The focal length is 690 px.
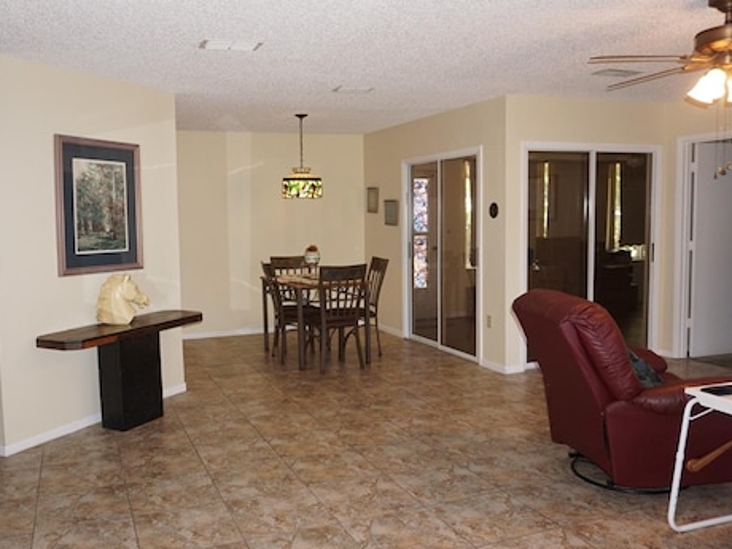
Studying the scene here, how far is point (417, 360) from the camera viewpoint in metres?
6.55

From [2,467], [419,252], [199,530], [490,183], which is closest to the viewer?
[199,530]

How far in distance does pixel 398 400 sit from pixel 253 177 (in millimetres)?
3795

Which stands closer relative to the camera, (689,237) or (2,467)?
(2,467)

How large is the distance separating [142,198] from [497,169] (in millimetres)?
2928

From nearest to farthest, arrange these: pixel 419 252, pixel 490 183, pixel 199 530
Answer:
pixel 199 530, pixel 490 183, pixel 419 252

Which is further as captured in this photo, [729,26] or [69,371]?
[69,371]

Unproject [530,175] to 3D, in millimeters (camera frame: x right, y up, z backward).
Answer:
(1402, 844, -5998)

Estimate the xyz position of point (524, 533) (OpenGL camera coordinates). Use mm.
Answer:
(681, -1121, -3031)

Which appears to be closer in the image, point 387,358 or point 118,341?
point 118,341

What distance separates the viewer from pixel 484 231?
6163mm

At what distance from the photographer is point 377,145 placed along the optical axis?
26.5 ft

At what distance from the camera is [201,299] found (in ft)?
25.5

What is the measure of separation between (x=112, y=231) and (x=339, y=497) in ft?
8.09

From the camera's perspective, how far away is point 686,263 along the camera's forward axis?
21.4 feet

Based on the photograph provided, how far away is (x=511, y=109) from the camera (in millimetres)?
5794

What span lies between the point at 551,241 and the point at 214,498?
156 inches

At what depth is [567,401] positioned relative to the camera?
353 centimetres

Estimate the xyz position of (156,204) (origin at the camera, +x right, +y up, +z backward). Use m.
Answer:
(-1.55, 0.52, -5.04)

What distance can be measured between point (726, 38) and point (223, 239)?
5707mm

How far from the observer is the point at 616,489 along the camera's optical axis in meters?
3.47

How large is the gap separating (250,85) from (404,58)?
1310mm

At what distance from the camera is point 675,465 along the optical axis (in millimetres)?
3191
